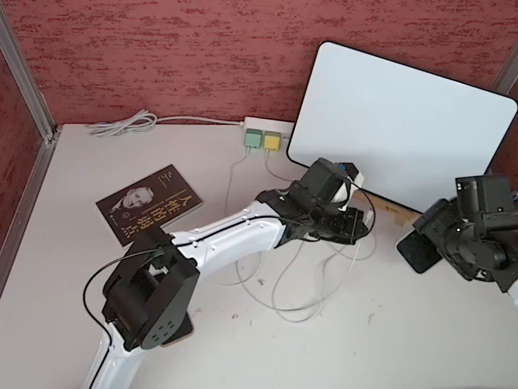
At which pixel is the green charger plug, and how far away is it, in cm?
(253, 137), 118.2 cm
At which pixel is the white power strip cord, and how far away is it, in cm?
(140, 121), 121.7 cm
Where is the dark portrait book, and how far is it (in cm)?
(166, 187), 108.9 cm
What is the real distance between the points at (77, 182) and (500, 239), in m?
0.920
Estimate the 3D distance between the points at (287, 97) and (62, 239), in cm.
65.7
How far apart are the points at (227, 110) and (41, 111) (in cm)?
49.4
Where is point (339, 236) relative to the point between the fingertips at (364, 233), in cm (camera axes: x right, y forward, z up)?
-6.7, -8.0, 0.6
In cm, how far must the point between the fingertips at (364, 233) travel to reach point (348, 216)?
10.5
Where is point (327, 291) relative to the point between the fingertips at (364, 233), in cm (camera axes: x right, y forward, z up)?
-6.2, 5.6, -12.9
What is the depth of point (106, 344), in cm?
57.4
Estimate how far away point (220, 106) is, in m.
1.213
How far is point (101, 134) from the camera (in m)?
1.187
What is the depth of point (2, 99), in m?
1.045
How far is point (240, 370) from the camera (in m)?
0.832
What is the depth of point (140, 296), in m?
0.536
